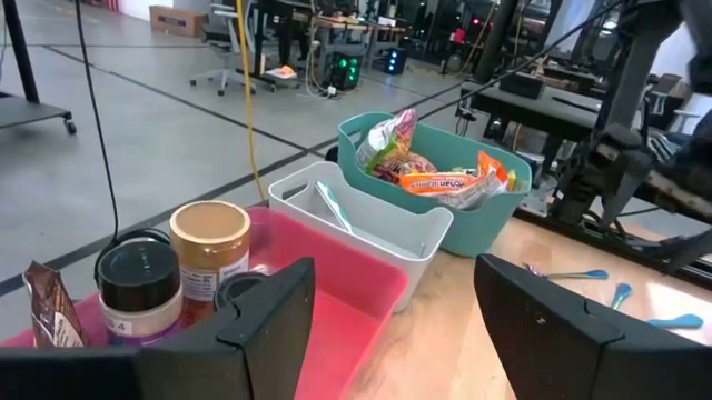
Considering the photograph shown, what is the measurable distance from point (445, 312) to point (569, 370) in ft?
1.165

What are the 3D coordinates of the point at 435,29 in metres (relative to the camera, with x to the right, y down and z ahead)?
(1.235, -2.809, 5.776)

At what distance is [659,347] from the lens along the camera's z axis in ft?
0.176

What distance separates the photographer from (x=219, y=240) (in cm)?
25.8

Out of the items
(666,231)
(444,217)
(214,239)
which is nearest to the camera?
(214,239)

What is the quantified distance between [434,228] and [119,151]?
245.9cm

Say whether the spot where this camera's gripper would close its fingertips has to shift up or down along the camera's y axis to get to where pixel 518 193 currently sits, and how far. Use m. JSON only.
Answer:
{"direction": "up", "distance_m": 0.031}

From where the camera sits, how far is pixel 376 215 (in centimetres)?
49.2

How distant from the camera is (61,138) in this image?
227.5cm

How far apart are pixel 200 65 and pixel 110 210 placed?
3.350 metres

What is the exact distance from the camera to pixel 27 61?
7.416ft

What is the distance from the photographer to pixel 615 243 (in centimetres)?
60.2

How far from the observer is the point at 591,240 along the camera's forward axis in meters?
0.613

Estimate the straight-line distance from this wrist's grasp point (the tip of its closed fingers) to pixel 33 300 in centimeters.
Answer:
19.4

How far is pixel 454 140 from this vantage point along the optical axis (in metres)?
0.600

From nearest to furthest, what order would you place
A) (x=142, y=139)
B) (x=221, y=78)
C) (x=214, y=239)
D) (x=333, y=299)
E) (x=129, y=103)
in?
(x=214, y=239) → (x=333, y=299) → (x=142, y=139) → (x=129, y=103) → (x=221, y=78)

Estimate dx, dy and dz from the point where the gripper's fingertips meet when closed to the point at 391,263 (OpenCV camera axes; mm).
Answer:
(21, 39, 238)

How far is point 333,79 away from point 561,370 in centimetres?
488.3

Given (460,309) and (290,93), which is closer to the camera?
(460,309)

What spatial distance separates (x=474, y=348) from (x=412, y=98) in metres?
4.931

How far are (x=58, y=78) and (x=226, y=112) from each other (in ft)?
4.869

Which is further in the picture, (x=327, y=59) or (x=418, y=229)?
(x=327, y=59)

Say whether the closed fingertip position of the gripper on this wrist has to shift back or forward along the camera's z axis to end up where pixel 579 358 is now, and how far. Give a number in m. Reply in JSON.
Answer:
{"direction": "back", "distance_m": 0.047}

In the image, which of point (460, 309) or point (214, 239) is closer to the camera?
point (214, 239)

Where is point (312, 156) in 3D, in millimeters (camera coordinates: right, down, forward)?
(-362, -368, 2797)

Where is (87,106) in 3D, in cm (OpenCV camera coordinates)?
(-211.0, -75.8, 277.0)

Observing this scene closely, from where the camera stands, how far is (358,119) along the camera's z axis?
0.570 m
